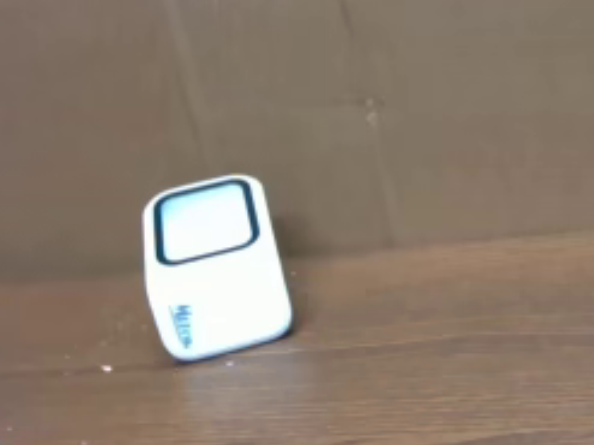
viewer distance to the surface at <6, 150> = 75 centimetres
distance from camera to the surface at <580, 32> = 55 centimetres
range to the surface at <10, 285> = 79 centimetres
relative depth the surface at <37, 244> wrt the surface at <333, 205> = 12 centimetres
